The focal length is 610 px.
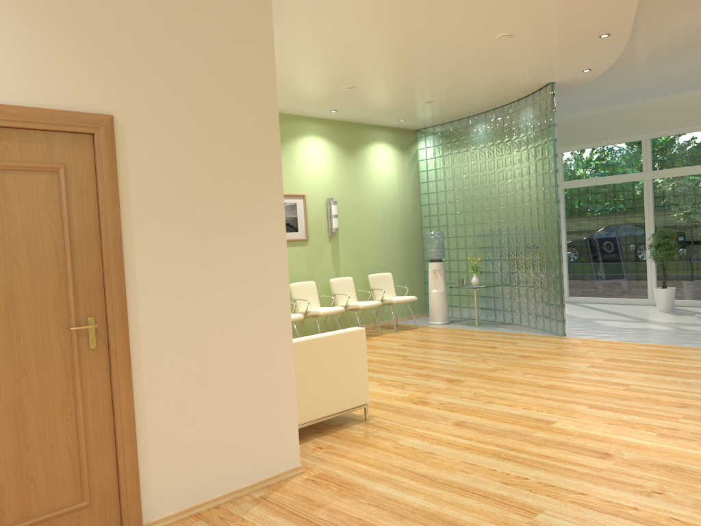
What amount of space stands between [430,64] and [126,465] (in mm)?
5339

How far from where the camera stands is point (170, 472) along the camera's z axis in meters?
3.21

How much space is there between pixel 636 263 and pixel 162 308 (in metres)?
9.78

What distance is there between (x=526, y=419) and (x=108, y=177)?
134 inches

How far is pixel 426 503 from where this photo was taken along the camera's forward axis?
3257mm

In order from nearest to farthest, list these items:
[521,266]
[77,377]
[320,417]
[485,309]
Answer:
1. [77,377]
2. [320,417]
3. [521,266]
4. [485,309]

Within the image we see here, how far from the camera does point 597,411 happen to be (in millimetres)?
4697

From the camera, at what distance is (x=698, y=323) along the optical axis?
8480 mm

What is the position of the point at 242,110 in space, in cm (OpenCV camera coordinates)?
(-63, -89, 355)

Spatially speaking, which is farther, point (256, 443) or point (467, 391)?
point (467, 391)

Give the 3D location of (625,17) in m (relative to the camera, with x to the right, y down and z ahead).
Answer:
(2.55, -2.28, 5.63)

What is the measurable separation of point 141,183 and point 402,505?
218 cm

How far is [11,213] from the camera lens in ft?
8.91

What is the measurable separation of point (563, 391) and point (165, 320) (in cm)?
367

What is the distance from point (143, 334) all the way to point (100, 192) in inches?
29.2

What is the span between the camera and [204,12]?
338 cm

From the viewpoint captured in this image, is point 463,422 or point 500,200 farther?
point 500,200

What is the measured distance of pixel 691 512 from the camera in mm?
2983

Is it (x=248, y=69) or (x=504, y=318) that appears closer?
(x=248, y=69)

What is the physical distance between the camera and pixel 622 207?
1095 cm

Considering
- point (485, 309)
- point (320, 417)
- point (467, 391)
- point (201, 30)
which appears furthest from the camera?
point (485, 309)

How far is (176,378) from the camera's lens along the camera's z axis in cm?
324

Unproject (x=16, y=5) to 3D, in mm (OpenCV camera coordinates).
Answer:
(-1503, -1158, 2734)
